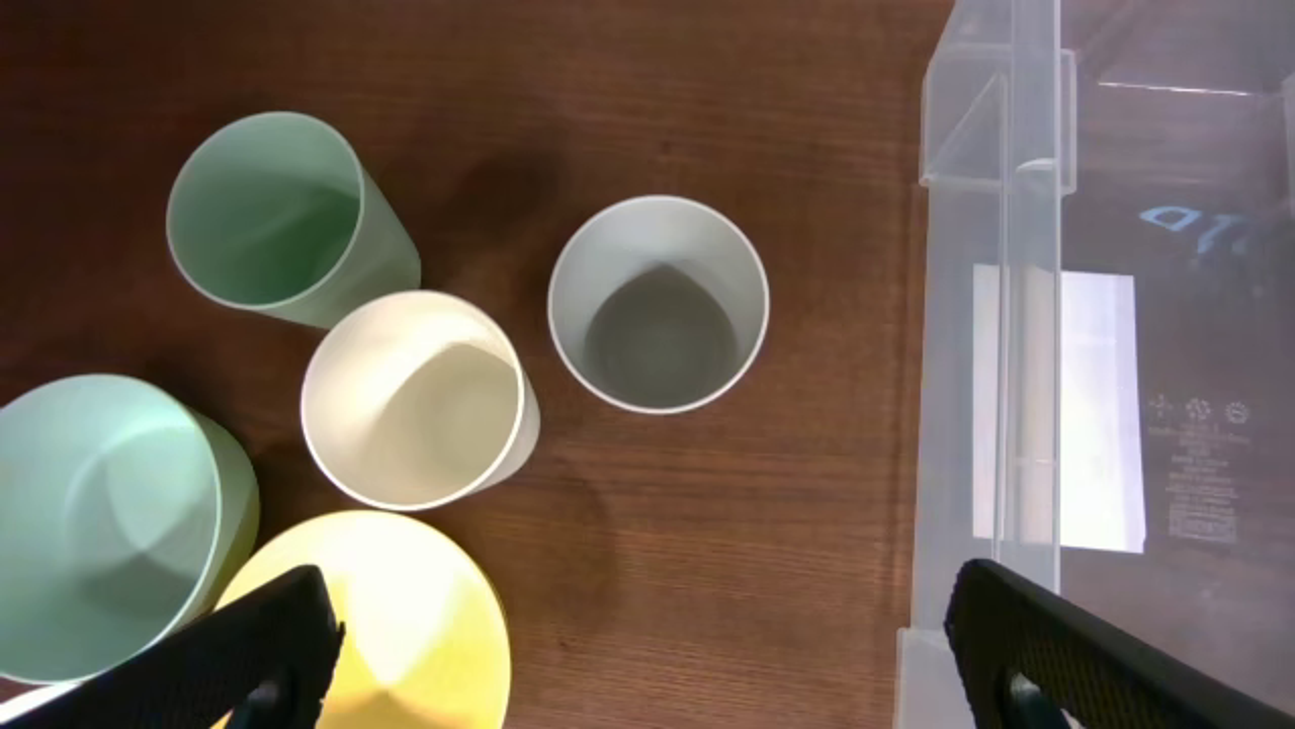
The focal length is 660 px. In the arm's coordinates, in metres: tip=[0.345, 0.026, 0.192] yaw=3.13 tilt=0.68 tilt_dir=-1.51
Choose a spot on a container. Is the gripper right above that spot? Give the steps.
Container: at (1107, 446)
Spot straight below the gripper: (672, 544)
Error right in the picture: about 0.192 m
Error up in the picture: about 0.042 m
Picture right, in the arm's axes = (cos(yaw), sin(yaw)) = (cos(3.13), sin(3.13)) = (-1.000, 0.012)
Picture up, in the arm's axes = (-sin(yaw), cos(yaw)) = (-0.012, -1.000)
Move = error right * picture right + error up * picture up = 0.192 * (-1.000, 0.012) + 0.042 * (-0.012, -1.000) = (-0.193, -0.040) m
New position = tip + move = (0.345, 0.026) + (-0.193, -0.040) = (0.152, -0.014) m
Length of the move = sqrt((-0.193)^2 + (-0.040)^2) = 0.197 m
Lined up (within 0.02 m)? 0.197 >= 0.02, so no
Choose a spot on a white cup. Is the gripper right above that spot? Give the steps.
White cup: at (419, 408)
Spot straight below the gripper: (672, 544)
Error right in the picture: about -0.116 m
Error up in the picture: about 0.060 m
Picture right, in the arm's axes = (cos(yaw), sin(yaw)) = (cos(3.13), sin(3.13)) = (-1.000, 0.012)
Picture up, in the arm's axes = (-sin(yaw), cos(yaw)) = (-0.012, -1.000)
Move = error right * picture right + error up * picture up = -0.116 * (-1.000, 0.012) + 0.060 * (-0.012, -1.000) = (0.115, -0.061) m
New position = tip + move = (0.345, 0.026) + (0.115, -0.061) = (0.460, -0.035) m
Length of the move = sqrt(0.115^2 + (-0.061)^2) = 0.130 m
Lined up (within 0.02 m)? 0.130 >= 0.02, so no
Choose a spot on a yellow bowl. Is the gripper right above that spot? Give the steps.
Yellow bowl: at (425, 667)
Spot straight below the gripper: (672, 544)
Error right in the picture: about -0.107 m
Error up in the picture: about -0.053 m
Picture right, in the arm's axes = (cos(yaw), sin(yaw)) = (cos(3.13), sin(3.13)) = (-1.000, 0.012)
Picture up, in the arm's axes = (-sin(yaw), cos(yaw)) = (-0.012, -1.000)
Move = error right * picture right + error up * picture up = -0.107 * (-1.000, 0.012) + (-0.053) * (-0.012, -1.000) = (0.108, 0.052) m
New position = tip + move = (0.345, 0.026) + (0.108, 0.052) = (0.453, 0.078) m
Length of the move = sqrt(0.108^2 + 0.052^2) = 0.120 m
Lined up (within 0.02 m)? 0.120 >= 0.02, so no
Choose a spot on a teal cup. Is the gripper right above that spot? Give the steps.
Teal cup: at (128, 478)
Spot straight below the gripper: (672, 544)
Error right in the picture: about -0.257 m
Error up in the picture: about 0.027 m
Picture right, in the arm's axes = (cos(yaw), sin(yaw)) = (cos(3.13), sin(3.13)) = (-1.000, 0.012)
Picture up, in the arm's axes = (-sin(yaw), cos(yaw)) = (-0.012, -1.000)
Move = error right * picture right + error up * picture up = -0.257 * (-1.000, 0.012) + 0.027 * (-0.012, -1.000) = (0.257, -0.030) m
New position = tip + move = (0.345, 0.026) + (0.257, -0.030) = (0.602, -0.004) m
Length of the move = sqrt(0.257^2 + (-0.030)^2) = 0.259 m
Lined up (within 0.02 m)? 0.259 >= 0.02, so no
